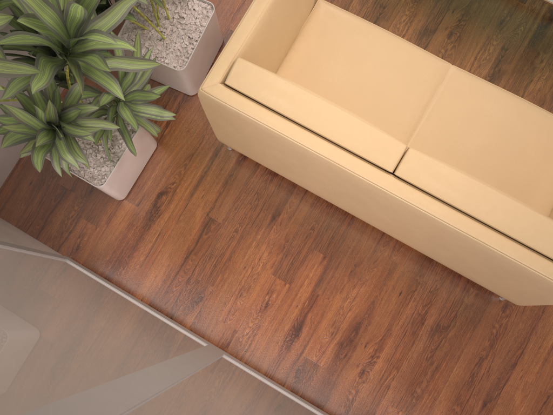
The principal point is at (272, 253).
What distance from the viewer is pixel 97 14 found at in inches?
91.5

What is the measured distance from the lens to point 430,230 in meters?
2.05

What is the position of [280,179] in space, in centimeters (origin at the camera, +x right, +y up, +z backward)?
(4, 43, -277)

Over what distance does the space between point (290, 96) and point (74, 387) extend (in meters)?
1.39

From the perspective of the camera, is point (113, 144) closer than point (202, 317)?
Yes

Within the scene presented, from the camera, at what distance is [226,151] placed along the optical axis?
9.21 feet

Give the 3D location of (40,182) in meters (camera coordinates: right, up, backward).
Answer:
(-1.39, 0.43, -2.84)

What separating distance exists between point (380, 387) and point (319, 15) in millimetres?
1983

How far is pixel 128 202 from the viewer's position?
9.19 ft

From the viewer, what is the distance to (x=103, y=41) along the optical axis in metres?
1.37

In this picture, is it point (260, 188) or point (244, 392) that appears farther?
point (260, 188)

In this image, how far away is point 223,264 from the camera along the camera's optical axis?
2727 mm

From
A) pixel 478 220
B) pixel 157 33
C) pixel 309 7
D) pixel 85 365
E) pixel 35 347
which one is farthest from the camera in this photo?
pixel 157 33

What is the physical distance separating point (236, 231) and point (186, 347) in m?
0.81

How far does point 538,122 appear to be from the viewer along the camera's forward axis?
2.30 metres

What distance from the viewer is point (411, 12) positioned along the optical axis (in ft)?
9.34

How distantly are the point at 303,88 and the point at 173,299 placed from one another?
1390 millimetres

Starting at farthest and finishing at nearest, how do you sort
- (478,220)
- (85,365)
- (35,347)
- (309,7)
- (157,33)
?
(157,33) → (309,7) → (478,220) → (85,365) → (35,347)

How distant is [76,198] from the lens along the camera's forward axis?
2.82 m

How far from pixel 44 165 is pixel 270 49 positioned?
1.55m

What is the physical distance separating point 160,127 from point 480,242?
6.28 ft

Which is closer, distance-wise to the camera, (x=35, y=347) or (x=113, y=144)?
(x=35, y=347)

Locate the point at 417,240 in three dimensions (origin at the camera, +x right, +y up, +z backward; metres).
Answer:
(0.70, 0.06, -2.32)
